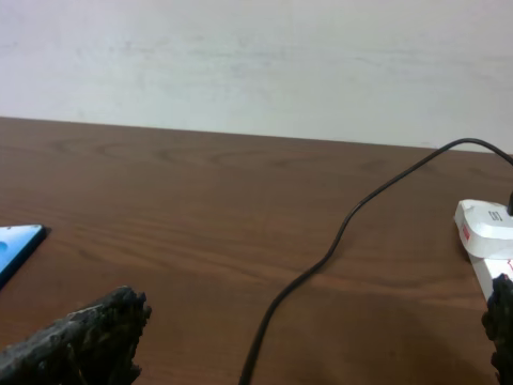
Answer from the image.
The lateral shift required before the jaws line up with the white adapter at pixel (503, 240) is 178 mm right.
To be in line with the phone at pixel (2, 246), the fingertips should slide 320 mm left.
The axial distance from the jaws to the phone at pixel (2, 246) is 229 mm.
For the fingertips to be even with the white adapter at pixel (503, 240), the arm must advance 197 mm.
